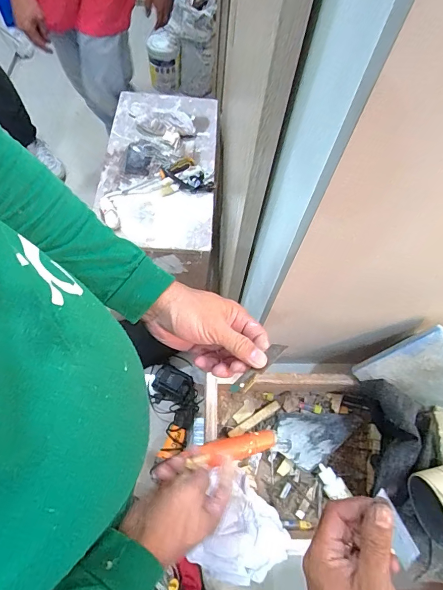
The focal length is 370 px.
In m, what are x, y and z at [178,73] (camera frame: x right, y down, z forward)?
(-0.205, -1.065, 1.772)

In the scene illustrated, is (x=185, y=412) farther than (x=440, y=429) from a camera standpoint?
Yes

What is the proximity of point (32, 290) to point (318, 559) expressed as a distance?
0.298 m

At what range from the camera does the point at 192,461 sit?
0.436m

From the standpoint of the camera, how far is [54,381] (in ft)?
0.719

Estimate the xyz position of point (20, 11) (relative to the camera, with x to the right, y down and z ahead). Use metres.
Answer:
(-0.502, -0.710, 0.920)

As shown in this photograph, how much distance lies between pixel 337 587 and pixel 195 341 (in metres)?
0.233

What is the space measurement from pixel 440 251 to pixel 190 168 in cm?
77.7

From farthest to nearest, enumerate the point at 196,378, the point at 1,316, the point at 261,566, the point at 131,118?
1. the point at 196,378
2. the point at 131,118
3. the point at 261,566
4. the point at 1,316

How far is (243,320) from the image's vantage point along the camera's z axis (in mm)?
407

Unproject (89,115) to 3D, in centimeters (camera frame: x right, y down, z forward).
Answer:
(-66.5, -90.4, 185.5)

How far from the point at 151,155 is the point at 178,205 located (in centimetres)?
19.3

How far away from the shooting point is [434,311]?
0.496m

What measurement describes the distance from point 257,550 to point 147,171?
90.6 cm

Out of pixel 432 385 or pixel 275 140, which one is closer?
pixel 275 140

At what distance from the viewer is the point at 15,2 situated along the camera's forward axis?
36.20 inches

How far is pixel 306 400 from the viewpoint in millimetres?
656

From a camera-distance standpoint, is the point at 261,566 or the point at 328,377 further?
the point at 328,377

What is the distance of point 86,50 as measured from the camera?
1098mm

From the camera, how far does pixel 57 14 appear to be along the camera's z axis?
40.82 inches

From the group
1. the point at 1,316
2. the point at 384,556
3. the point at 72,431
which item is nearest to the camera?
the point at 1,316

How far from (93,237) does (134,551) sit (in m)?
0.296

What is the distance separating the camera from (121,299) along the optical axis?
37.9 cm
